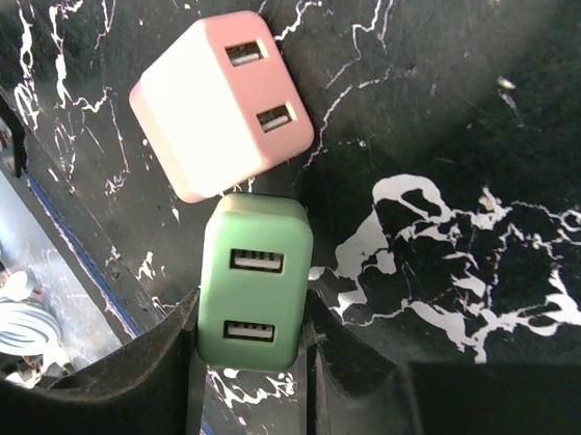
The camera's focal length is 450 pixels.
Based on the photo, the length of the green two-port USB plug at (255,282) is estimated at five centimetres.
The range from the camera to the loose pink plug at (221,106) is eleven centimetres.
